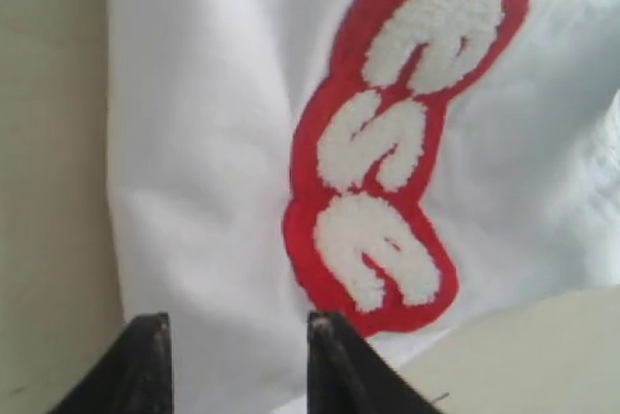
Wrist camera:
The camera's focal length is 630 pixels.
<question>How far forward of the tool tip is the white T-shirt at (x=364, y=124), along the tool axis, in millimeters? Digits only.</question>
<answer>90</answer>
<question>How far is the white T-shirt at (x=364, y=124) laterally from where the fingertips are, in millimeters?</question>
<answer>right 40</answer>
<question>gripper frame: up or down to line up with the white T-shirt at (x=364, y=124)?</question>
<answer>up</answer>
